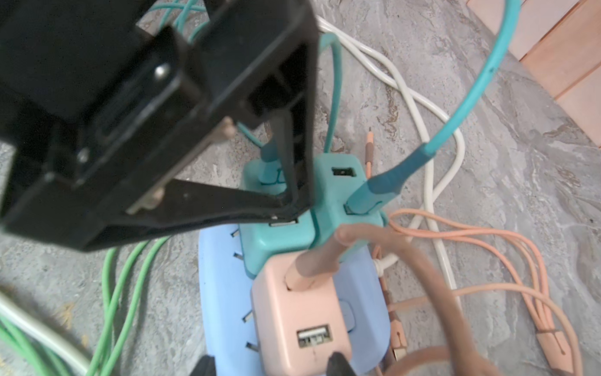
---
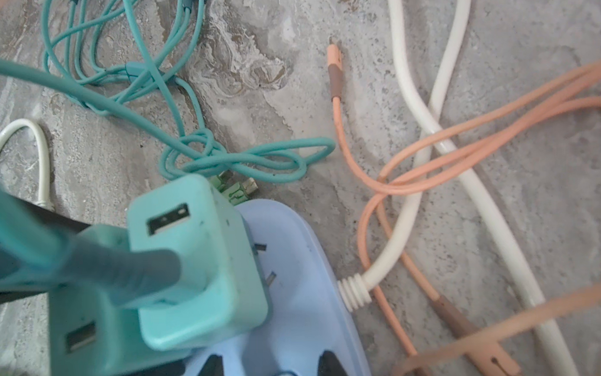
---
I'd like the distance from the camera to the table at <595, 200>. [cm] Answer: 12.2
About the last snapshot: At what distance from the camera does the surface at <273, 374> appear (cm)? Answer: 9.9
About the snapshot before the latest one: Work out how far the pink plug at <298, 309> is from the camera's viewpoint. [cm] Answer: 11.0
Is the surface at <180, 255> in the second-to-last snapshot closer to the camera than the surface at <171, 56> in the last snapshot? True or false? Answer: true
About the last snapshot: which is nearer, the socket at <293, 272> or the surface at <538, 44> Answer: socket at <293, 272>
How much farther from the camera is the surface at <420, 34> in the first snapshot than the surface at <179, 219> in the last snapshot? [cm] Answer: 29.9
